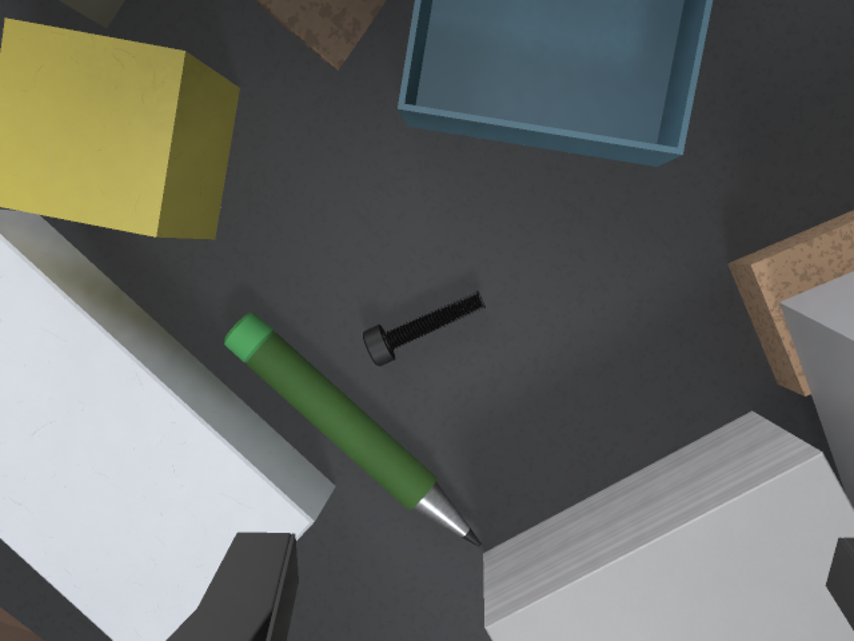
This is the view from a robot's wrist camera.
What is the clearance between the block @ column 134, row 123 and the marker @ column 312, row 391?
1.0 in.
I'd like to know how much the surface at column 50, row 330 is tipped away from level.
0 degrees.
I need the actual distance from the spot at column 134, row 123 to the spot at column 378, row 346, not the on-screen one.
3.4 in.
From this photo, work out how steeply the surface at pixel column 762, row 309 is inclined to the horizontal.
89 degrees.
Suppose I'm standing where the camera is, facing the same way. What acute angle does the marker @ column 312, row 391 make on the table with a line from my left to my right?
42 degrees.
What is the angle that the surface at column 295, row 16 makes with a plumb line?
33 degrees.
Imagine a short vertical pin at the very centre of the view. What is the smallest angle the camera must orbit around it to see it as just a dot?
6 degrees.
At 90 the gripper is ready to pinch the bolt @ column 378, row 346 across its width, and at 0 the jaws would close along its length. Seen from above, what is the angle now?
25 degrees.
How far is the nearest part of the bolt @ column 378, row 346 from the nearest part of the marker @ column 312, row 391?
0.5 in.
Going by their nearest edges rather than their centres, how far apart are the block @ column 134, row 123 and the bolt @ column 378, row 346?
2.1 in.
